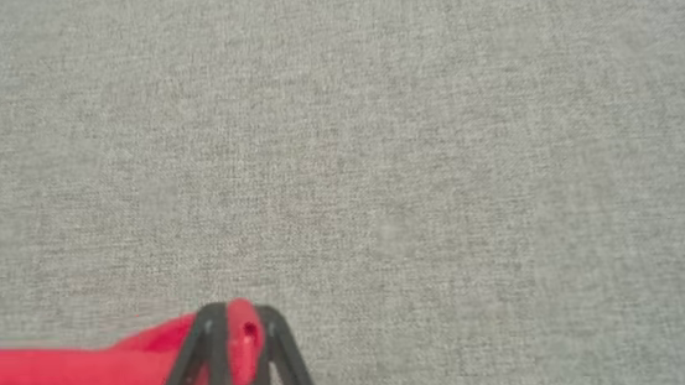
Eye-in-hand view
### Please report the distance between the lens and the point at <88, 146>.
approx. 20.7 cm

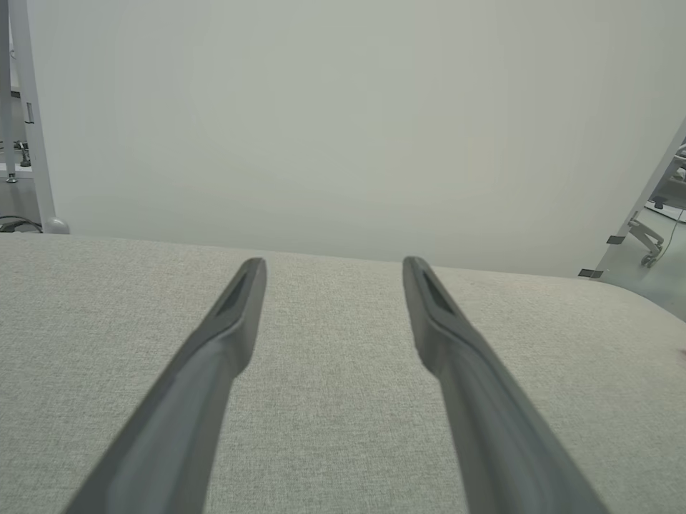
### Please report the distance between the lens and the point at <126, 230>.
approx. 66.4 cm

